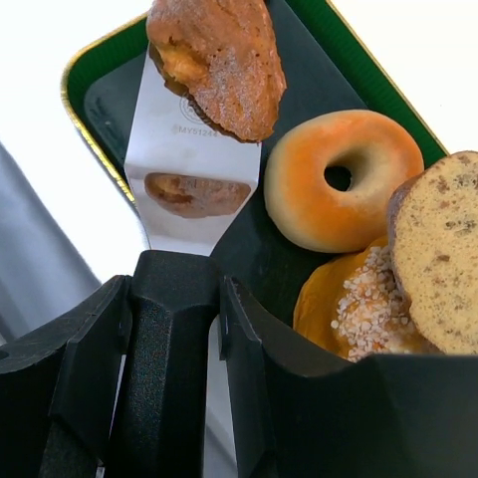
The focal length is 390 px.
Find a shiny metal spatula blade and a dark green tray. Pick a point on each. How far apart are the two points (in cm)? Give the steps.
Shiny metal spatula blade: at (191, 169), depth ≈ 16.8 cm
Dark green tray: at (97, 100), depth ≈ 24.1 cm
Gap in the image plane ≈ 8.1 cm
Depth gap = 24.1 − 16.8 = 7.3 cm
Total distance = √(gap in the image plane² + depth gap²) = √(8.1² + 7.3²) = 10.9 cm
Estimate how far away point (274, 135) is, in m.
0.252
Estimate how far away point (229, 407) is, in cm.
22.2
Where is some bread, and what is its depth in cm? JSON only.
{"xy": [217, 60], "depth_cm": 17.1}
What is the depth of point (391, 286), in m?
0.166
